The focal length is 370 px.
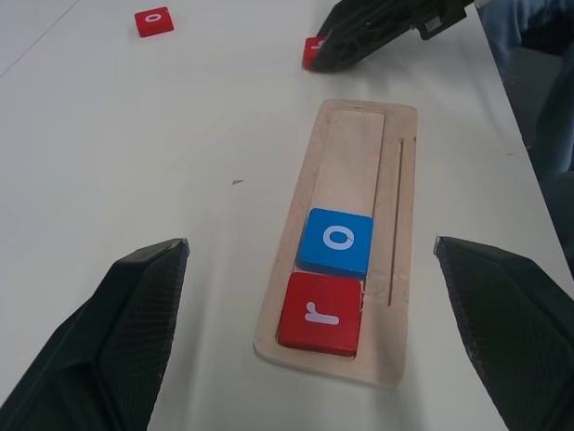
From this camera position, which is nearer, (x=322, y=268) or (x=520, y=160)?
(x=322, y=268)

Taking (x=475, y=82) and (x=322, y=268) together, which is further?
(x=475, y=82)

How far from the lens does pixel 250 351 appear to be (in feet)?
0.47

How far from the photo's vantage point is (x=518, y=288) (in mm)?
70

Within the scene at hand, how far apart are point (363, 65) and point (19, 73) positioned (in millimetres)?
263

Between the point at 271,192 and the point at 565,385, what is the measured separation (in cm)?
14.8

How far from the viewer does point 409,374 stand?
138 millimetres

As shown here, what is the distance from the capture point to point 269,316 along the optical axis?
0.479ft

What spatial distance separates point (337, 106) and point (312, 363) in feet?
0.51

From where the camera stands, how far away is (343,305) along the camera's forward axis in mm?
140

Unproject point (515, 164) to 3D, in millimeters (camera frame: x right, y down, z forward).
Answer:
(127, -28, 202)

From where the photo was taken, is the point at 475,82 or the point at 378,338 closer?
the point at 378,338

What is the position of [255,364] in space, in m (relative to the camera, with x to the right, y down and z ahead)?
(-0.012, 0.058, 0.141)

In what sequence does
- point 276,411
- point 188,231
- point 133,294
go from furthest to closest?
point 188,231
point 276,411
point 133,294

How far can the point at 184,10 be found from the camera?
32.6 cm

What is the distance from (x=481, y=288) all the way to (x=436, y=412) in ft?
0.24

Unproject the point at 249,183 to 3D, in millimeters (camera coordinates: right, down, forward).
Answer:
(-20, -17, 196)

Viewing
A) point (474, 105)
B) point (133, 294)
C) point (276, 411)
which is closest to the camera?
point (133, 294)

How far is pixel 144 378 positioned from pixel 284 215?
0.12 metres

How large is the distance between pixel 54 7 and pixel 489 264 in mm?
437

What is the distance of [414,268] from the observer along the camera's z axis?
165mm

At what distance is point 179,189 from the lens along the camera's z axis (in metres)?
0.20

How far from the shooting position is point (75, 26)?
0.32 m
